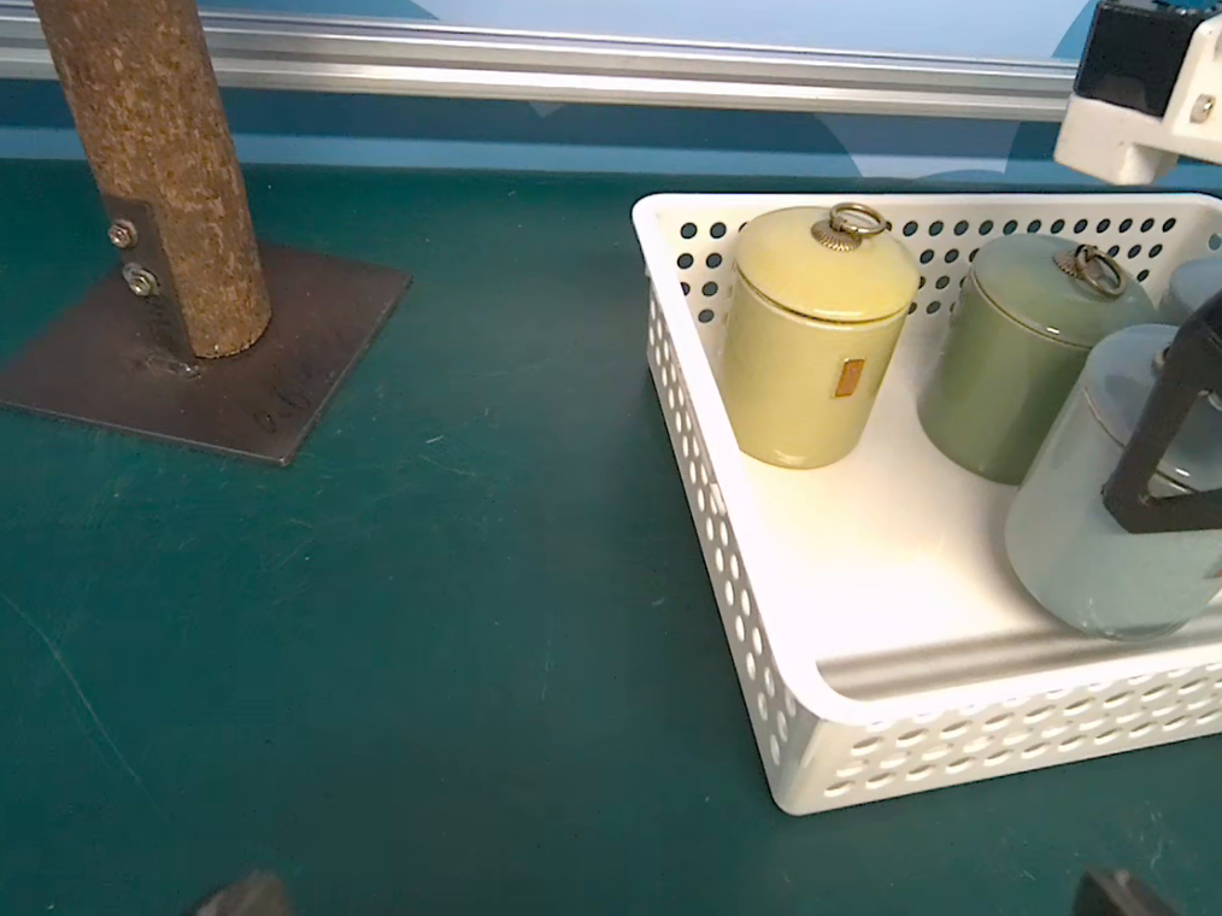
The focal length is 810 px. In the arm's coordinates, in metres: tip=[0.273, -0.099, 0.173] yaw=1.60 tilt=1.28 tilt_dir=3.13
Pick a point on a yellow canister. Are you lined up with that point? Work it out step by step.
Yellow canister: at (806, 348)
Going straight down, the gripper lands: below the picture
Offset right in the picture: about 0.063 m
Offset up in the picture: about 0.223 m
Picture right, in the arm's axes = (cos(yaw), sin(yaw)) = (cos(1.60), sin(1.60)) = (-0.029, 1.000)
Picture up, in the arm's axes = (-sin(yaw), cos(yaw)) = (-1.000, -0.029)
Move = offset right * picture right + offset up * picture up = 0.063 * (-0.029, 1.000) + 0.223 * (-1.000, -0.029) = (-0.225, 0.057) m
Target = tip + move = (0.273, -0.099) + (-0.225, 0.057) = (0.048, -0.042) m
Distance to move = sqrt((-0.225)^2 + 0.057^2) = 0.232 m
Lined up (within 0.02 m)? 0.232 >= 0.02, so no
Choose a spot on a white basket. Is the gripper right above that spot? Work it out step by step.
White basket: at (1045, 722)
Going straight down, the gripper lands: below the picture
Offset right in the picture: about 0.128 m
Offset up in the picture: about 0.088 m
Picture right, in the arm's axes = (cos(yaw), sin(yaw)) = (cos(1.60), sin(1.60)) = (-0.029, 1.000)
Picture up, in the arm's axes = (-sin(yaw), cos(yaw)) = (-1.000, -0.029)
Move = offset right * picture right + offset up * picture up = 0.128 * (-0.029, 1.000) + 0.088 * (-1.000, -0.029) = (-0.092, 0.125) m
Target = tip + move = (0.273, -0.099) + (-0.092, 0.125) = (0.181, 0.026) m
Distance to move = sqrt((-0.092)^2 + 0.125^2) = 0.155 m
Lined up (within 0.02 m)? 0.155 >= 0.02, so no
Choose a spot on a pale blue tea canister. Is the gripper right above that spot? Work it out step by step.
Pale blue tea canister: at (1109, 524)
Going straight down, the gripper lands: below the picture
Offset right in the picture: about 0.157 m
Offset up in the picture: about 0.142 m
Picture right, in the arm's axes = (cos(yaw), sin(yaw)) = (cos(1.60), sin(1.60)) = (-0.029, 1.000)
Picture up, in the arm's axes = (-sin(yaw), cos(yaw)) = (-1.000, -0.029)
Move = offset right * picture right + offset up * picture up = 0.157 * (-0.029, 1.000) + 0.142 * (-1.000, -0.029) = (-0.147, 0.153) m
Target = tip + move = (0.273, -0.099) + (-0.147, 0.153) = (0.126, 0.054) m
Distance to move = sqrt((-0.147)^2 + 0.153^2) = 0.212 m
Lined up (within 0.02 m)? 0.212 >= 0.02, so no
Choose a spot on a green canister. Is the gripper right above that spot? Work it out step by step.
Green canister: at (1018, 359)
Going straight down, the gripper lands: below the picture
Offset right in the picture: about 0.156 m
Offset up in the picture: about 0.232 m
Picture right, in the arm's axes = (cos(yaw), sin(yaw)) = (cos(1.60), sin(1.60)) = (-0.029, 1.000)
Picture up, in the arm's axes = (-sin(yaw), cos(yaw)) = (-1.000, -0.029)
Move = offset right * picture right + offset up * picture up = 0.156 * (-0.029, 1.000) + 0.232 * (-1.000, -0.029) = (-0.237, 0.149) m
Target = tip + move = (0.273, -0.099) + (-0.237, 0.149) = (0.036, 0.050) m
Distance to move = sqrt((-0.237)^2 + 0.149^2) = 0.280 m
Lined up (within 0.02 m)? 0.280 >= 0.02, so no
